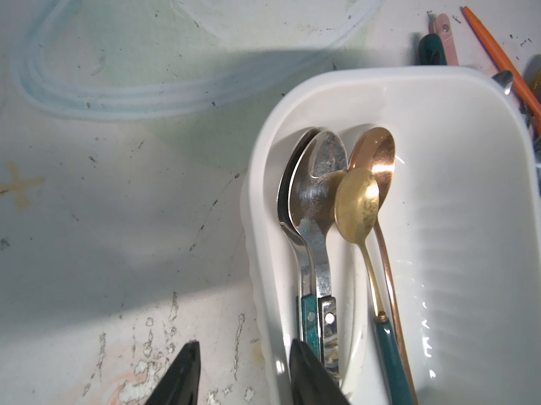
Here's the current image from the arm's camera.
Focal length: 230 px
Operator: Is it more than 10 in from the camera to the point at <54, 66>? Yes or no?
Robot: No
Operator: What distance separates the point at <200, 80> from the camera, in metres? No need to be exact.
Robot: Approximately 0.15 m
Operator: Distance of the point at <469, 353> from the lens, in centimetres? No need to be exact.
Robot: Approximately 17 cm
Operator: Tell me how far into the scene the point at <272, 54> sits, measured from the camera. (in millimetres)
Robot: Approximately 164 mm
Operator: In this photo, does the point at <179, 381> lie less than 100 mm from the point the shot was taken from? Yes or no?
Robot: Yes
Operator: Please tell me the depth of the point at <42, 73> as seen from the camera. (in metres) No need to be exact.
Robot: Approximately 0.12 m
